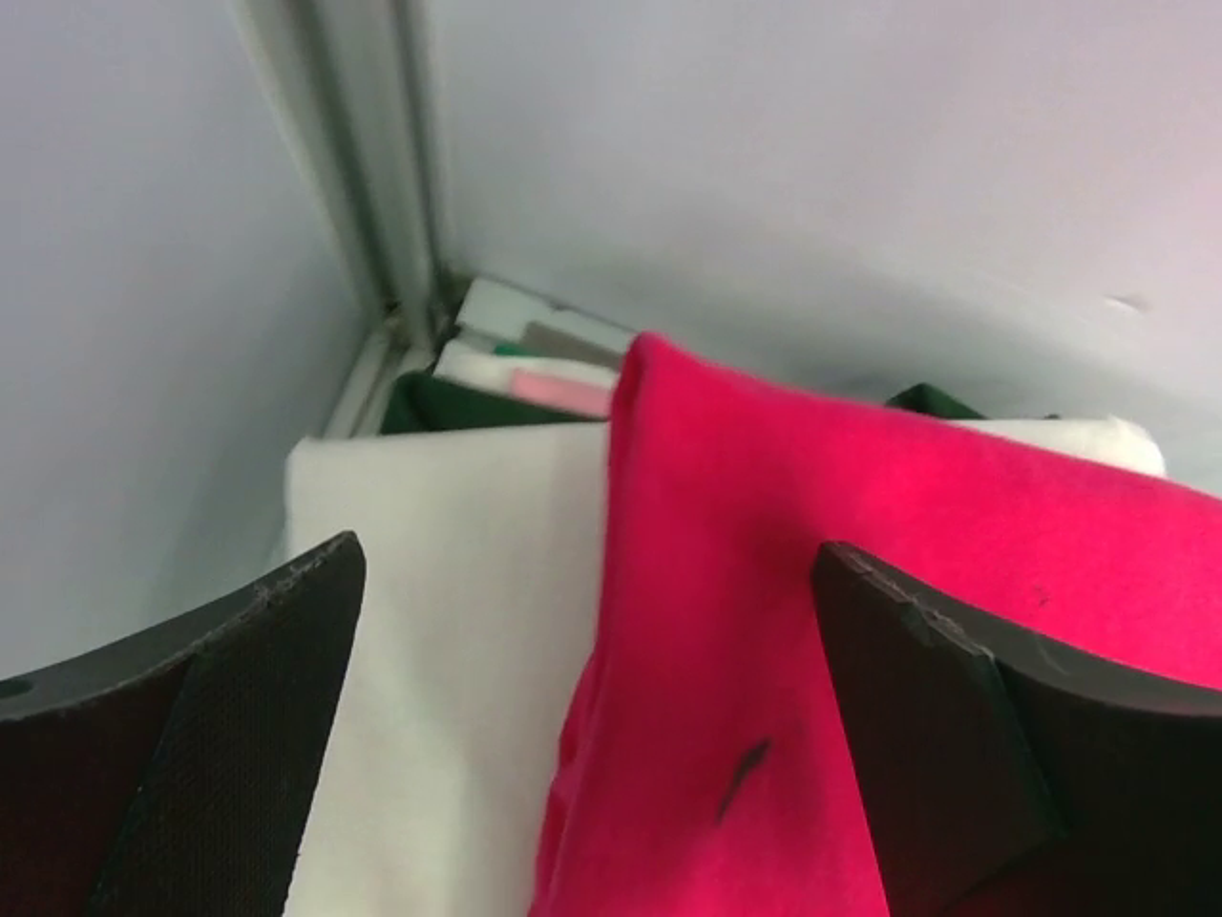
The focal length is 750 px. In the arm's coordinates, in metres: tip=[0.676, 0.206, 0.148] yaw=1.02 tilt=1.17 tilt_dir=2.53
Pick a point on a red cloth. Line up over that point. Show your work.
Red cloth: at (739, 472)
Spot straight below the gripper: (574, 581)
Gap right in the image ≈ 0.030 m
Gap up in the image ≈ 0.017 m
Image right, in the arm's axes = (cos(yaw), sin(yaw)) = (cos(1.02), sin(1.02)) = (0.523, 0.852)
Image up, in the arm's axes = (-sin(yaw), cos(yaw)) = (-0.852, 0.523)
Move = gap right * image right + gap up * image up = 0.030 * (0.523, 0.852) + 0.017 * (-0.852, 0.523) = (0.001, 0.034) m
Target = tip + move = (0.676, 0.206) + (0.001, 0.034) = (0.677, 0.240) m
Length of the move = sqrt(0.001^2 + 0.034^2) = 0.034 m
Lined up before moving (within 0.02 m)? 0.034 >= 0.02, so no
